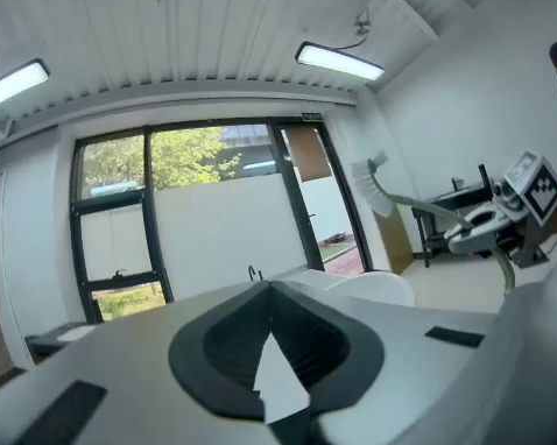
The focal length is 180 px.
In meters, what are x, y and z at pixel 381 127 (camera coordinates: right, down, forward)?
(1.915, -1.679, 2.665)

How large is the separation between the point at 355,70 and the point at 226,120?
77.33 inches

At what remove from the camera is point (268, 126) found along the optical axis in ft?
8.553

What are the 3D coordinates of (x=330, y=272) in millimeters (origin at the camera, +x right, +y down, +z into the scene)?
(783, 768, 2657)

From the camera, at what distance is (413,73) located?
1914 mm

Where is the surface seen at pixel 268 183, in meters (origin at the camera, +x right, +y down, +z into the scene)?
(-0.144, -0.563, 2.504)

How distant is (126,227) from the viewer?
1.779 meters

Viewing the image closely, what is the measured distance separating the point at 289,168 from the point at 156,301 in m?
2.531

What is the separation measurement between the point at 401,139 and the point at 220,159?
315.0 cm

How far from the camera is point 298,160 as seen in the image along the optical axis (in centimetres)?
272.6

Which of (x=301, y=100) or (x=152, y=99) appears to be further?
(x=301, y=100)

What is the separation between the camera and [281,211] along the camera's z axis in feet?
8.249

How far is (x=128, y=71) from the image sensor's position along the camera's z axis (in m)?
1.197

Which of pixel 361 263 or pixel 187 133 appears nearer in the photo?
pixel 187 133

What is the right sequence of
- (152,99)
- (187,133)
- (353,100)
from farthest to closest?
1. (353,100)
2. (187,133)
3. (152,99)

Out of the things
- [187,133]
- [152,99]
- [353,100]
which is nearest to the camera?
[152,99]

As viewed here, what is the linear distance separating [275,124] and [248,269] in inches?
89.87

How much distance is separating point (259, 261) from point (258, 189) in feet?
3.227

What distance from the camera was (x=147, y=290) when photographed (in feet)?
5.866

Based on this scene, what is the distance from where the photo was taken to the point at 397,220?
2787 mm

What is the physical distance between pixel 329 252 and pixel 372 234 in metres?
0.801

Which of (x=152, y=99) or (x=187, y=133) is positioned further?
(x=187, y=133)

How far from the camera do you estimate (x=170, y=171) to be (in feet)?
6.668
